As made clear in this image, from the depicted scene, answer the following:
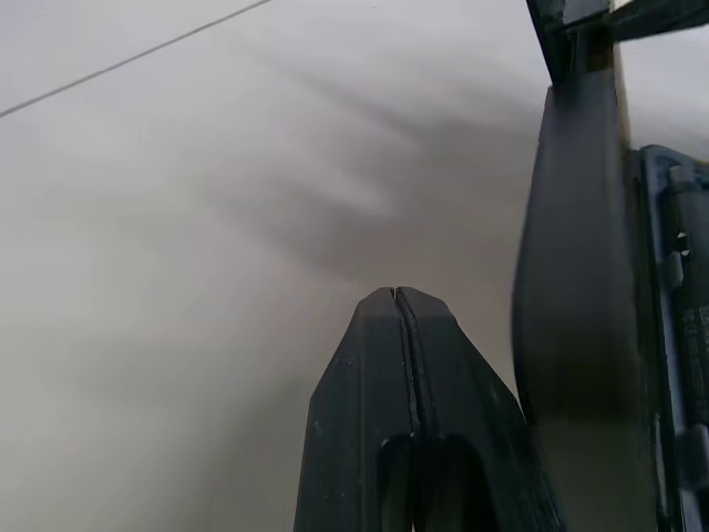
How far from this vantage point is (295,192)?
154 millimetres

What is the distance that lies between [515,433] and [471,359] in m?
0.012

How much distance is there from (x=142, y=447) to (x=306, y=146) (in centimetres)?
11.6

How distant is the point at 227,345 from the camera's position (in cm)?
11.8

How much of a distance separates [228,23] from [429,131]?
0.119 m

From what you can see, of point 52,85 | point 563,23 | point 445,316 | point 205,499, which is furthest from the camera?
point 52,85

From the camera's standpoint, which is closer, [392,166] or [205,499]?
[205,499]

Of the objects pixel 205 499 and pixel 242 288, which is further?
pixel 242 288

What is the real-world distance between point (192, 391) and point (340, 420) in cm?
6.3

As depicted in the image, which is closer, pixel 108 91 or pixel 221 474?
pixel 221 474

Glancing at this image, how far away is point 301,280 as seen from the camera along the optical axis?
0.132m

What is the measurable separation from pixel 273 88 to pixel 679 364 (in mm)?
183

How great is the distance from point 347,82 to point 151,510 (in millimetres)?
183

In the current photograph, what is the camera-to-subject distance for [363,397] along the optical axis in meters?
0.061

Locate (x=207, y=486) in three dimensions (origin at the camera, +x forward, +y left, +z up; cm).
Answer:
(9.7, 3.3, -4.9)

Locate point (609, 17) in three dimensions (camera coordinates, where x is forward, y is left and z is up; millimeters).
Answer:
(124, -73, 72)

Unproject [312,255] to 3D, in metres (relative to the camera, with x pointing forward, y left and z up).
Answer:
(0.138, 0.013, 0.004)

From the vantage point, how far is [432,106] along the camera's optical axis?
0.205m

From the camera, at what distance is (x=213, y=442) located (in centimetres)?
10.3

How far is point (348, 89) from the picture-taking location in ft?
0.659

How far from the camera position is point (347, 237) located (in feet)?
0.476

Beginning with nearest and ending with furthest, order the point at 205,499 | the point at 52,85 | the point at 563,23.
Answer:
the point at 205,499 → the point at 563,23 → the point at 52,85

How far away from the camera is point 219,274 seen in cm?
12.9
